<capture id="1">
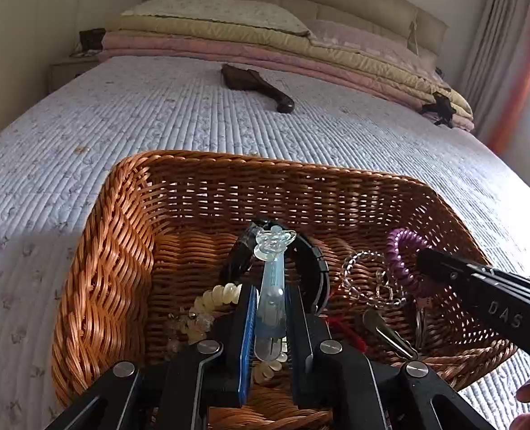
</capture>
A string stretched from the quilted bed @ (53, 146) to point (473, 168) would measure 37.2 inches.
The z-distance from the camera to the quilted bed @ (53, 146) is 11.0 inches.
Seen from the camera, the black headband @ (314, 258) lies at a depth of 6.6 inches.
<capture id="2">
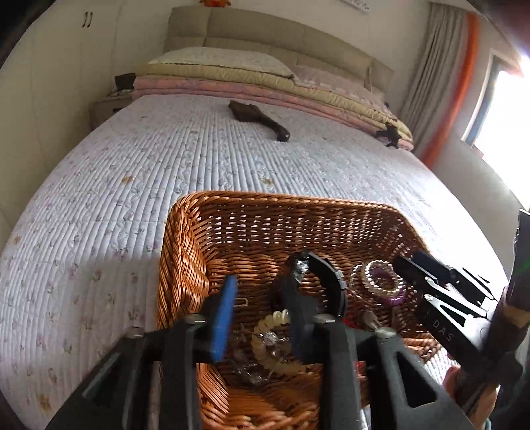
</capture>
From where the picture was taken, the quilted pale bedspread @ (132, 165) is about 11.1 inches away.
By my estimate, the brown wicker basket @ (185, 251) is 5.6 inches from the camera.
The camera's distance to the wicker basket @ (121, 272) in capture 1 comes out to 5.4 inches.
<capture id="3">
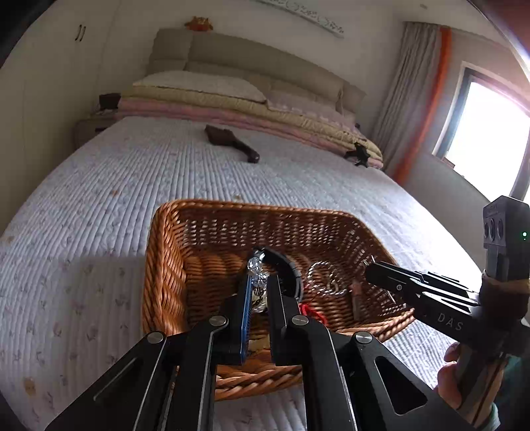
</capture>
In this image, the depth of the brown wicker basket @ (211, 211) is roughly 8.7 inches.
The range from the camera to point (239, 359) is 2.6 inches.
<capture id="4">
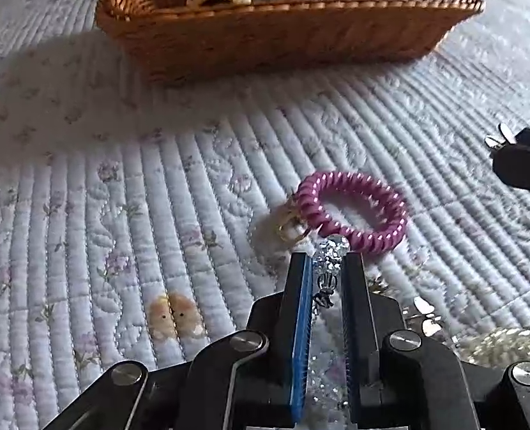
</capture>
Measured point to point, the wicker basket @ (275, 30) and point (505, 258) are 7.4 inches apart.
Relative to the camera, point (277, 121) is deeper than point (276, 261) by 2.4 inches.
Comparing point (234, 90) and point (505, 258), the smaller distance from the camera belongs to point (505, 258).
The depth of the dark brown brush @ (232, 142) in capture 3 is 24.4 inches.
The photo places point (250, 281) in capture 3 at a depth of 4.5 inches.
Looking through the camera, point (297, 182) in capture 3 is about 20.8 inches away.
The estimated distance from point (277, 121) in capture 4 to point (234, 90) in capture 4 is 1.7 inches.
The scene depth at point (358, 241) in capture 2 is 9.6 inches.
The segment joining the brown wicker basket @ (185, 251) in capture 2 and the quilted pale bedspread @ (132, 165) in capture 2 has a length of 9.5 inches.
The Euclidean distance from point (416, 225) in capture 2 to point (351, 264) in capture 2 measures 11.4 inches.
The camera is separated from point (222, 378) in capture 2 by 4.7 inches.
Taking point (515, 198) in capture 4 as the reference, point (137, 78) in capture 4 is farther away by 2.8 inches.
